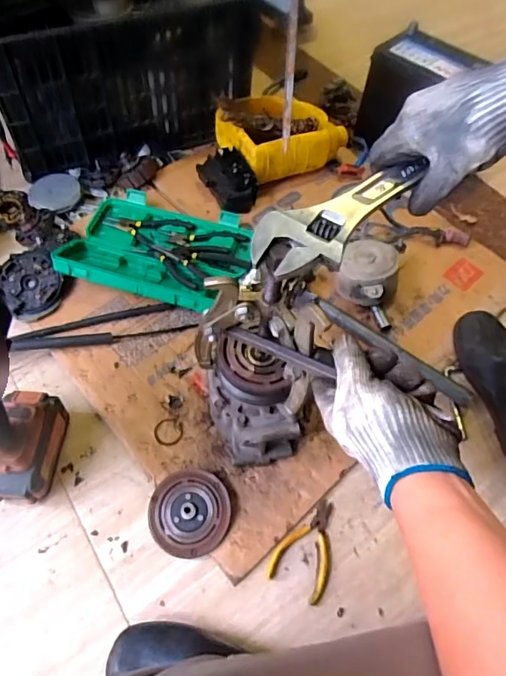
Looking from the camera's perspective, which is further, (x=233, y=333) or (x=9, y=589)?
(x=9, y=589)

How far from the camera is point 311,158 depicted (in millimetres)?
937

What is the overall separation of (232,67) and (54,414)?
72.3 centimetres

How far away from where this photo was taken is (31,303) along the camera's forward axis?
2.558 ft

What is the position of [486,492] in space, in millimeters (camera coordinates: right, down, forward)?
(318, 209, 707)

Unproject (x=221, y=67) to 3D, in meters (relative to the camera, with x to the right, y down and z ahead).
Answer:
(-0.061, -0.518, 0.928)

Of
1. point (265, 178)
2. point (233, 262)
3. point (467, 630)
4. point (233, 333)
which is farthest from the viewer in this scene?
point (265, 178)

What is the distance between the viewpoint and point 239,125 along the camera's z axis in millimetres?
897

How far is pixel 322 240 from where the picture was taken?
409mm

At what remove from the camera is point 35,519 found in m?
0.646

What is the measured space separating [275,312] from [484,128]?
22.7cm

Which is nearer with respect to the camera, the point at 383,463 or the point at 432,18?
the point at 383,463

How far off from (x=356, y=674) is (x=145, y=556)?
43.5 cm

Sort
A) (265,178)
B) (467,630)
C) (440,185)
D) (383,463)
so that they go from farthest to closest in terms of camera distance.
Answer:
(265,178)
(440,185)
(383,463)
(467,630)

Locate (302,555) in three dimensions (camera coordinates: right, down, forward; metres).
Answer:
(0.060, 0.269, 0.644)

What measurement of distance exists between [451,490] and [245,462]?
0.390m

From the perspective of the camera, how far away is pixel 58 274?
2.594 feet

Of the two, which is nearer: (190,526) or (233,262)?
(190,526)

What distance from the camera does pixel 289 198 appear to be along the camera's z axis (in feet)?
3.120

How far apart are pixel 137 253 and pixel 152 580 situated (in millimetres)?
483

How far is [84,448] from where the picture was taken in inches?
27.37

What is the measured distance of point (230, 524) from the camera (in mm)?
653

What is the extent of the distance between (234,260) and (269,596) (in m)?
0.489
